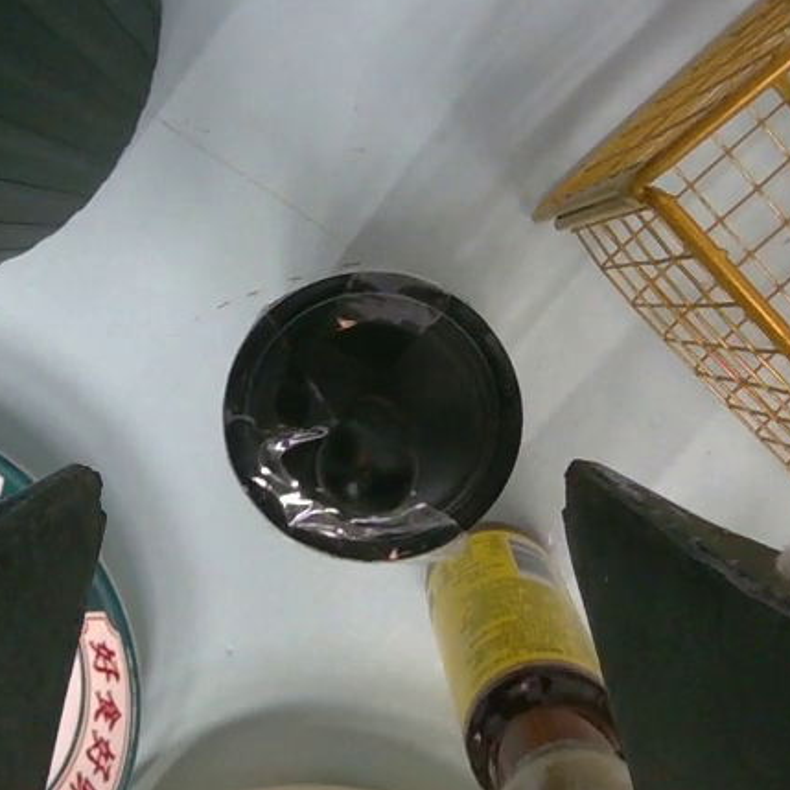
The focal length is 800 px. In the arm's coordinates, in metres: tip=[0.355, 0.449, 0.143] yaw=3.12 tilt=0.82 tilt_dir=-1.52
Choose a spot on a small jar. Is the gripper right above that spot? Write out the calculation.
Small jar: pixel (371, 409)
Going straight down, the gripper lands at: (335, 469)
Gap right in the picture ≈ 0.008 m
Gap up in the picture ≈ 0.012 m
Picture right, in the arm's axes = (cos(yaw), sin(yaw)) = (cos(3.12), sin(3.12)) = (-1.000, 0.022)
Picture up, in the arm's axes = (-sin(yaw), cos(yaw)) = (-0.022, -1.000)
Move = gap right × picture right + gap up × picture up = 0.008 × (-1.000, 0.022) + 0.012 × (-0.022, -1.000) = (-0.008, -0.012) m
Goal = tip + move = (0.355, 0.449) + (-0.008, -0.012) = (0.347, 0.437) m
Length of the move = √((-0.008)² + (-0.012)²) = 0.014 m
Lined up (within 0.02 m)? 0.014 < 0.02, so yes
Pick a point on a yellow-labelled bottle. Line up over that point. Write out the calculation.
Yellow-labelled bottle: pixel (505, 641)
Going straight down, the gripper lands at: (335, 469)
Gap right in the picture ≈ 0.039 m
Gap up in the picture ≈ -0.046 m
Picture right, in the arm's axes = (cos(yaw), sin(yaw)) = (cos(3.12), sin(3.12)) = (-1.000, 0.022)
Picture up, in the arm's axes = (-sin(yaw), cos(yaw)) = (-0.022, -1.000)
Move = gap right × picture right + gap up × picture up = 0.039 × (-1.000, 0.022) + (-0.046) × (-0.022, -1.000) = (-0.038, 0.047) m
Goal = tip + move = (0.355, 0.449) + (-0.038, 0.047) = (0.317, 0.496) m
Length of the move = √((-0.038)² + 0.047²) = 0.060 m
Lined up to begin with (within 0.02 m)? 0.060 ≥ 0.02, so no
